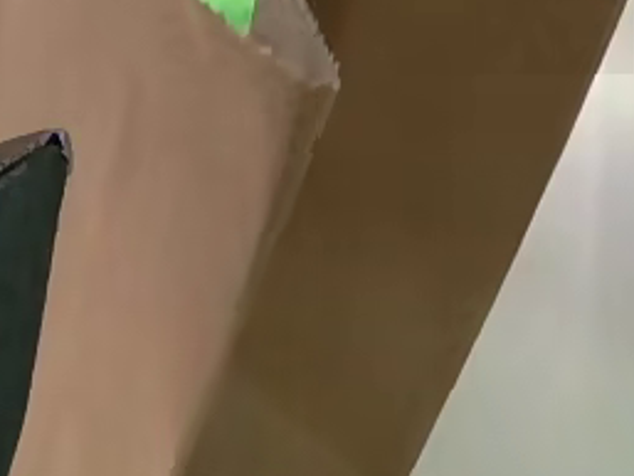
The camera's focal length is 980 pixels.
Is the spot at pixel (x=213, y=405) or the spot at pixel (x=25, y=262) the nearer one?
spot at pixel (x=25, y=262)
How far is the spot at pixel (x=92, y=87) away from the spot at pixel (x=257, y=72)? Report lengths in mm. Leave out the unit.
35
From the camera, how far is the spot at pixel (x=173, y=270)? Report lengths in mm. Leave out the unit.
132
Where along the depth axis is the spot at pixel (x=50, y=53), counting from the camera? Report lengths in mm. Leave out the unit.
146
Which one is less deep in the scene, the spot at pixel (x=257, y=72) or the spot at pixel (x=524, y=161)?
spot at pixel (x=257, y=72)
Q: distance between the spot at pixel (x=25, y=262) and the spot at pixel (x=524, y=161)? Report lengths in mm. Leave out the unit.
109
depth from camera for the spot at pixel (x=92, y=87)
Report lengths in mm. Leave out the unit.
140
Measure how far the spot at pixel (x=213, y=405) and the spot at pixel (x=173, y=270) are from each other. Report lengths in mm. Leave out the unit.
20
